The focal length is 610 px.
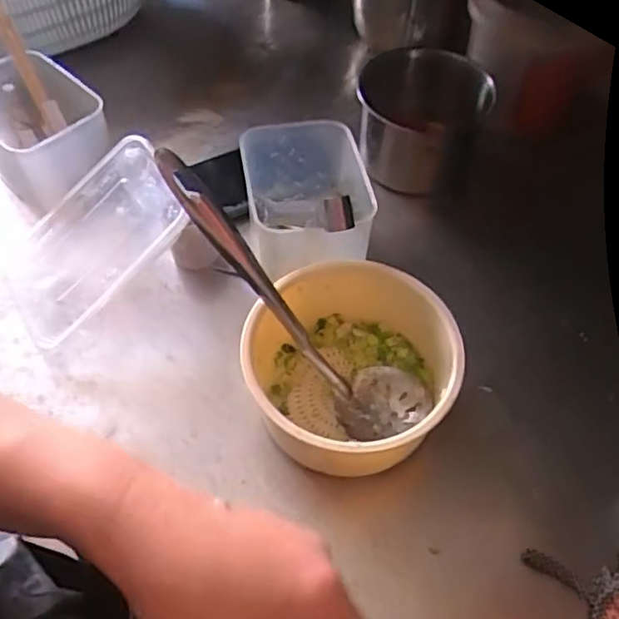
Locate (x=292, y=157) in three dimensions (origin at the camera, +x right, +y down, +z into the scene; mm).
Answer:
(-15, -131, 529)

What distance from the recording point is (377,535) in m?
0.41

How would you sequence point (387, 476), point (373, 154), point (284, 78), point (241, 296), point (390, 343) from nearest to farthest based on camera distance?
point (387, 476), point (390, 343), point (241, 296), point (373, 154), point (284, 78)

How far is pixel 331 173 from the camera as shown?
0.54 metres

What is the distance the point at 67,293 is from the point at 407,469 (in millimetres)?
294

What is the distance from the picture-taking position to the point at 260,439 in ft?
1.42

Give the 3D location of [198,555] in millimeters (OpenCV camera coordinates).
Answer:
(-40, 89, 223)

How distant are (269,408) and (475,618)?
18.3 centimetres

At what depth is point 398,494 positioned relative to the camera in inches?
16.47

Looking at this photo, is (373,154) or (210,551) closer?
(210,551)

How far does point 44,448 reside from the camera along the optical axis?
230 millimetres

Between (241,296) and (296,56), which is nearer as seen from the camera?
(241,296)

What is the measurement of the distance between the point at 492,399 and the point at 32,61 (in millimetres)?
491

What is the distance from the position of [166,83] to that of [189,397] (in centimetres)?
42.8

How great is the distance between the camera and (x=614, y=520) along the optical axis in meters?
0.42

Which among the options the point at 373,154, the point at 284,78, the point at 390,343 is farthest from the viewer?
the point at 284,78

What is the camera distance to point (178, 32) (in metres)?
0.70

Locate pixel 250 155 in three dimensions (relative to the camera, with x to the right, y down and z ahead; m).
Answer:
(-0.050, -0.132, 0.525)

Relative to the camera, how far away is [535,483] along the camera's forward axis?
0.43m

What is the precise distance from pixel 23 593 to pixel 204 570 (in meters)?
0.11

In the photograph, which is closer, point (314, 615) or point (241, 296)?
point (314, 615)

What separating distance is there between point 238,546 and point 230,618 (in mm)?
25

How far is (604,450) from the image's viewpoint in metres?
0.44
